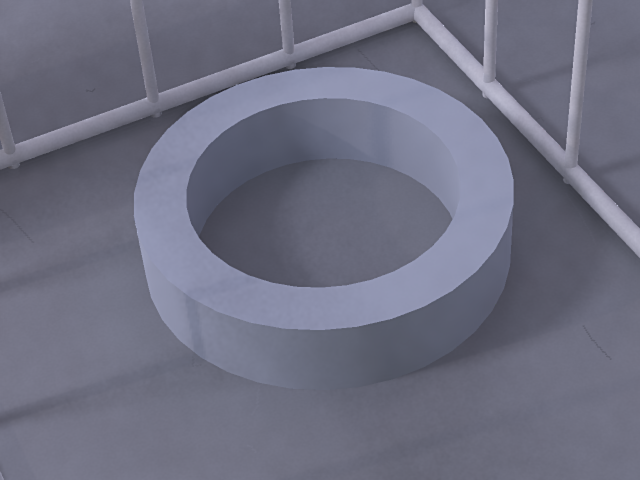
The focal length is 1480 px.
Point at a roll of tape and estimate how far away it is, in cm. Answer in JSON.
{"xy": [336, 318], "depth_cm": 37.5}
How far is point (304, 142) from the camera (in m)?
0.448
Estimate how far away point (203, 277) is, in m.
0.388
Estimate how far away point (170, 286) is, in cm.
38.9
